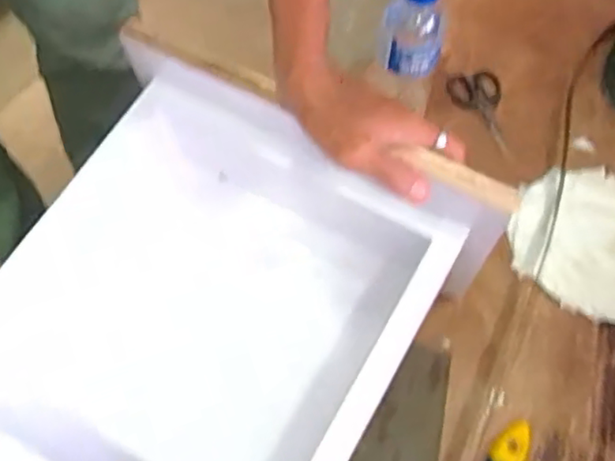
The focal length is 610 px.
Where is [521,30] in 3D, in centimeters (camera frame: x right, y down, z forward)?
(29.9, -27.9, 86.8)

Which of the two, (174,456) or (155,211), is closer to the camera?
(174,456)

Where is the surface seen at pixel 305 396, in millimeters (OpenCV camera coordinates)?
(-2, 144, 520)

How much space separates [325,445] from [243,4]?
4.467 feet

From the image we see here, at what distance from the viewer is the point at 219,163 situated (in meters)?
0.593

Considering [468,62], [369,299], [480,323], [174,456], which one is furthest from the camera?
[468,62]

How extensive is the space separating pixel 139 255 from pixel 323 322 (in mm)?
178

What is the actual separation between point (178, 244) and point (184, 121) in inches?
4.62

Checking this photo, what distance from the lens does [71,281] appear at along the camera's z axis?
20.37 inches

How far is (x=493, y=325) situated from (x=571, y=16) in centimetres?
49.7

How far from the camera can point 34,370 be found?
18.87 inches

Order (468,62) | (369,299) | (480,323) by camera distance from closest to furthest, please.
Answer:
1. (369,299)
2. (480,323)
3. (468,62)

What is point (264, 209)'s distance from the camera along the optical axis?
588 mm

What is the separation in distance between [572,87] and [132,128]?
54.2 centimetres

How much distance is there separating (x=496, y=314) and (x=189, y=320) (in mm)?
300

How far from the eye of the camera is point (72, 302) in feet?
1.685

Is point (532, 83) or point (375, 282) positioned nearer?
point (375, 282)

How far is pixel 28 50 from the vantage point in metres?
1.280

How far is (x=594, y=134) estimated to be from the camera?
74.4cm

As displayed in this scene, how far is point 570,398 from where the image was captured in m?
0.568

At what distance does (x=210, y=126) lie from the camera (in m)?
0.593

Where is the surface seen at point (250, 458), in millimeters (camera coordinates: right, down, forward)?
(-47, 189, 495)
